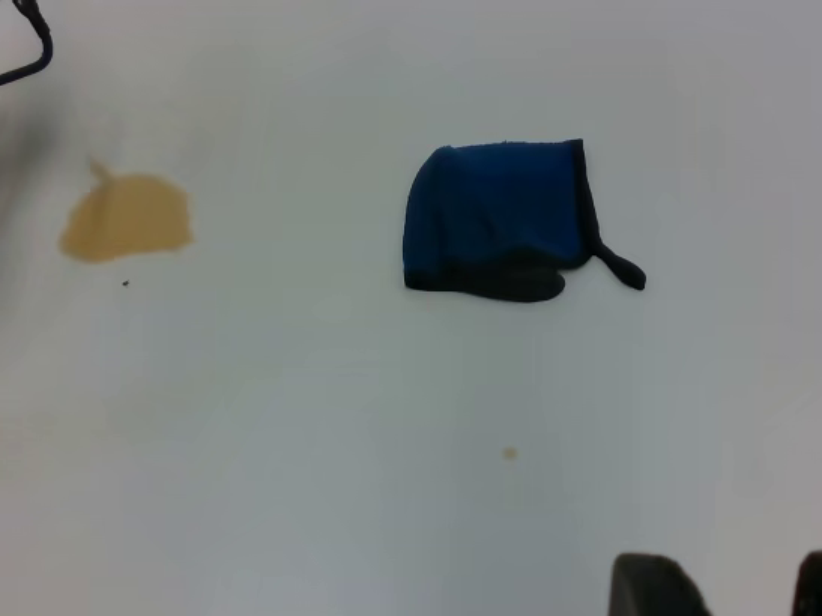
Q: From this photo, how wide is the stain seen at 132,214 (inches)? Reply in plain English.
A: The stain seen at 132,214 is approximately 3.3 inches in width.
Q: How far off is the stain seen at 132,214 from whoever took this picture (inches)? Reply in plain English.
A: The stain seen at 132,214 is at a depth of 24.3 inches.
